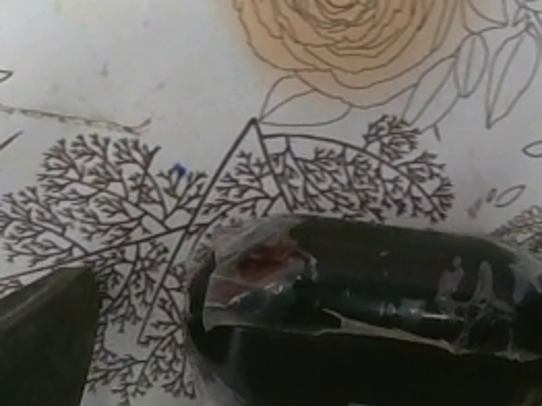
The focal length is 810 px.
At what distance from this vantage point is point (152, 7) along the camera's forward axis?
137 millimetres

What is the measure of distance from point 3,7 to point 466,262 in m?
0.087

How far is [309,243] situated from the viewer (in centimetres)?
13.4

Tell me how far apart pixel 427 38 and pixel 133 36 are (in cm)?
5.0

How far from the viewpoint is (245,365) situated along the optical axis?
0.437 ft

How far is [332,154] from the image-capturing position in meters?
0.146

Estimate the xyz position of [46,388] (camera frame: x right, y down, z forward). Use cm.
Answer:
(-3.5, 2.9, 12.9)

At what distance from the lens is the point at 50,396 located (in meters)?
0.131

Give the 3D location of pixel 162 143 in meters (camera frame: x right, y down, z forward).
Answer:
(-0.019, -0.010, 0.145)

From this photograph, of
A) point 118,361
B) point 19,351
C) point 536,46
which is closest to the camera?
point 19,351

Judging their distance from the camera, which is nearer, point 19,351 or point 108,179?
point 19,351

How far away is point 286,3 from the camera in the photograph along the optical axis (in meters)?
0.136

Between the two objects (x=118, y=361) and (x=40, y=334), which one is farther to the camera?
(x=118, y=361)

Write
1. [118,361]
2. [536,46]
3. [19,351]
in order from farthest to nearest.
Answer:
[118,361]
[536,46]
[19,351]

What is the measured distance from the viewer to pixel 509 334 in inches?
5.12

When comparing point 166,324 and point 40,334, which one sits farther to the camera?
point 166,324

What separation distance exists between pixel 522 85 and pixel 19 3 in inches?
3.42

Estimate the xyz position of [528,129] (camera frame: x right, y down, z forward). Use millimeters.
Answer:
(47, -13, 144)

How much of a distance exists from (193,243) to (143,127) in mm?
23

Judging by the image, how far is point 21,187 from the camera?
148 mm

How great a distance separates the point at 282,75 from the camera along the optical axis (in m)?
0.141

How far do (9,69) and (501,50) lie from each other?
85 millimetres

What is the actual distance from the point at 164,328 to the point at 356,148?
5.1 cm
